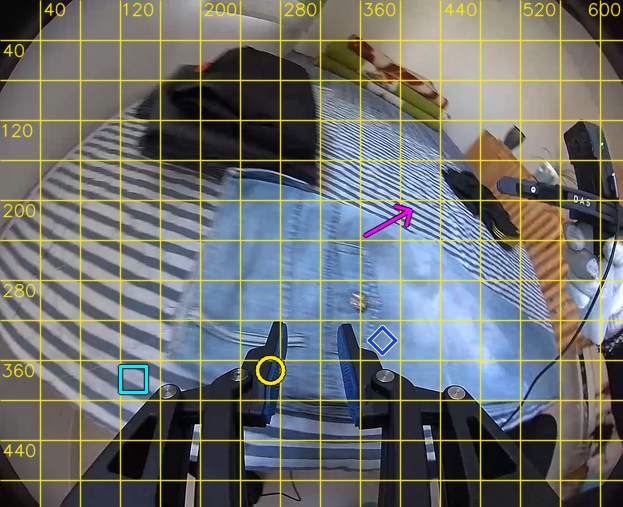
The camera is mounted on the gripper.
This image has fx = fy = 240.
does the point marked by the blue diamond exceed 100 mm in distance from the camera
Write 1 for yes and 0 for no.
1

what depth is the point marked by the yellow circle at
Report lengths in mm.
The camera is 85 mm from the point marked by the yellow circle.

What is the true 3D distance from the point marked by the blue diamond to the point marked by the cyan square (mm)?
They're about 225 mm apart.

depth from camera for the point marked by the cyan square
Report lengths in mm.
The point marked by the cyan square sits about 132 mm away.

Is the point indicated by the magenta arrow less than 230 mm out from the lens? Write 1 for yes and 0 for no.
0

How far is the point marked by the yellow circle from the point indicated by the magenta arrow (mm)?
Around 406 mm.

